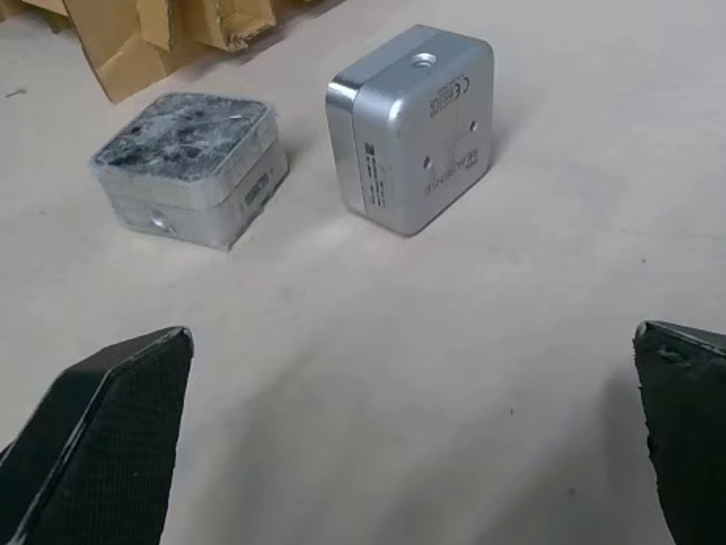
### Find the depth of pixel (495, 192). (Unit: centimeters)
Around 17.0 centimeters.

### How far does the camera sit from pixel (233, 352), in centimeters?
14.2 centimeters.

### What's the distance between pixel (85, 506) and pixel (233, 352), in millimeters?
80 millimeters or so.

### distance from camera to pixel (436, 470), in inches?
I'd say 4.5 inches.

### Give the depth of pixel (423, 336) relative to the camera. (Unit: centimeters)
I'd say 13.7 centimeters.

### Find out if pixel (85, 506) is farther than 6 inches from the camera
nope

